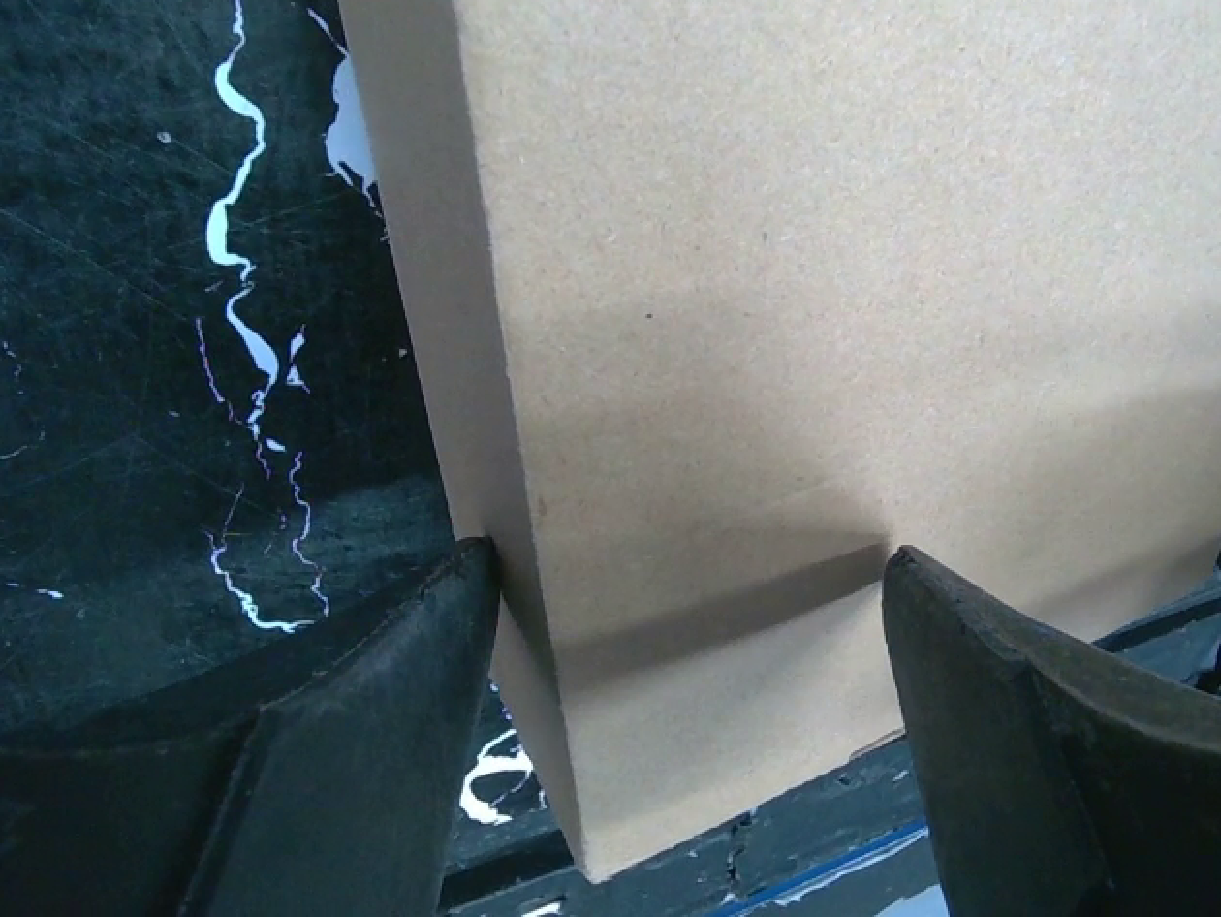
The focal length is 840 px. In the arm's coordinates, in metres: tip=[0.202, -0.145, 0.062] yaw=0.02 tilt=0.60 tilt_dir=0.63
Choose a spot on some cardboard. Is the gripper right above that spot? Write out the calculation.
Cardboard: at (869, 256)
Going straight down, the gripper lands at: (688, 559)
Offset right in the picture ≈ 0.022 m
Offset up in the picture ≈ 0.056 m
Picture right, in the arm's axes = (cos(yaw), sin(yaw)) = (cos(0.02), sin(0.02)) = (1.000, 0.020)
Picture up, in the arm's axes = (-sin(yaw), cos(yaw)) = (-0.020, 1.000)
Move = offset right × picture right + offset up × picture up = 0.022 × (1.000, 0.020) + 0.056 × (-0.020, 1.000) = (0.021, 0.056) m
Target = tip + move = (0.202, -0.145) + (0.021, 0.056) = (0.223, -0.089) m
Length of the move = √(0.021² + 0.056²) = 0.060 m
Lined up (within 0.02 m)? 0.060 ≥ 0.02, so no
